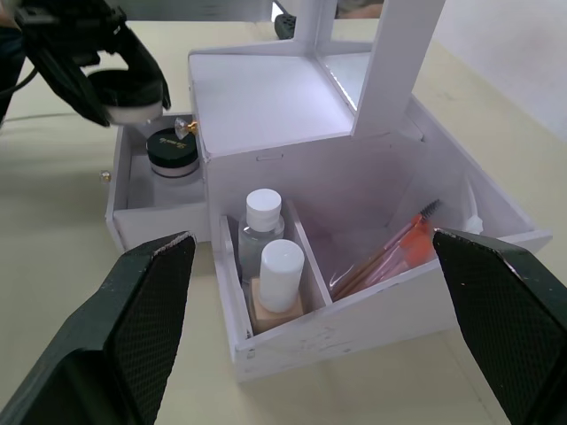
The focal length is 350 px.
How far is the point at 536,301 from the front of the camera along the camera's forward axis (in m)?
0.063

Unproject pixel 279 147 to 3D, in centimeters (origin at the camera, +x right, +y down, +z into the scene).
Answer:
(-0.5, -4.7, 27.0)

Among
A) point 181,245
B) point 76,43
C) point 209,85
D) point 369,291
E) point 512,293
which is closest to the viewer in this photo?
point 512,293

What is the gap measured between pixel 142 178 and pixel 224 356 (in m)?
0.217

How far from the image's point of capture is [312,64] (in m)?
0.372

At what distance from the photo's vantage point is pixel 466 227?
0.224m

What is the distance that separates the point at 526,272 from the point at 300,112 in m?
0.250

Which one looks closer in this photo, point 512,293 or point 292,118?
point 512,293

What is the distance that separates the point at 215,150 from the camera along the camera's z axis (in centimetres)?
25.6

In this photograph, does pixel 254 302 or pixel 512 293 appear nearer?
pixel 512 293

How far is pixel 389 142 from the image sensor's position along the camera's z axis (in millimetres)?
301

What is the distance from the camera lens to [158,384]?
0.234 ft

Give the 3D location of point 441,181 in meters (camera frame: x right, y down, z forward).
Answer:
(0.130, -0.023, 0.293)

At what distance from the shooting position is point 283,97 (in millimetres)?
315

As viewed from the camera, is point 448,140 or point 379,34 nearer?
point 379,34

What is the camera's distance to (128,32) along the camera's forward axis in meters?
0.283

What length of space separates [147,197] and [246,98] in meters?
0.155

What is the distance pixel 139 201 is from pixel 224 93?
147 mm

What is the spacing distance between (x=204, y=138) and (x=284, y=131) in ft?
0.206

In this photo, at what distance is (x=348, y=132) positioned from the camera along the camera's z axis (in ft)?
0.931

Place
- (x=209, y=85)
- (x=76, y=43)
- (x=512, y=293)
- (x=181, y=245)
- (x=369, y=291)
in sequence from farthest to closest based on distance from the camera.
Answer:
(x=209, y=85) → (x=76, y=43) → (x=369, y=291) → (x=181, y=245) → (x=512, y=293)

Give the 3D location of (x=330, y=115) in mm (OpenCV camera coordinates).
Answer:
(38, -80, 299)

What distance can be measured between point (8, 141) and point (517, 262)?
1.696 ft
